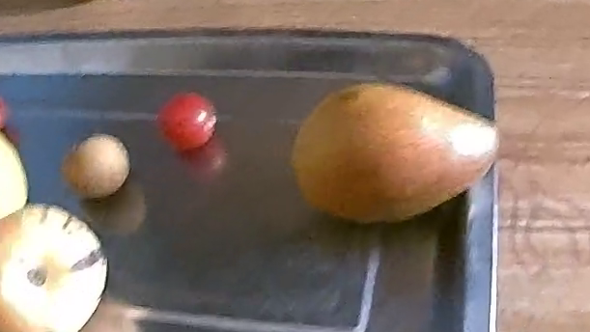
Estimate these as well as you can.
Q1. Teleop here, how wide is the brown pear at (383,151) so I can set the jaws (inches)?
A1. The width across the brown pear at (383,151) works out to 2.7 in.

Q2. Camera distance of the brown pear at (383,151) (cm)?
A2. The camera is separated from the brown pear at (383,151) by 25.3 cm.

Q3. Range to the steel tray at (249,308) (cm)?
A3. The z-distance from the camera to the steel tray at (249,308) is 26.1 cm.

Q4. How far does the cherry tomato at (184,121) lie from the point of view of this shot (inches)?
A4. The distance from the camera to the cherry tomato at (184,121) is 12.4 in.

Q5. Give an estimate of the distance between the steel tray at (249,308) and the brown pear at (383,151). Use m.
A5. The distance of the steel tray at (249,308) from the brown pear at (383,151) is about 0.075 m.

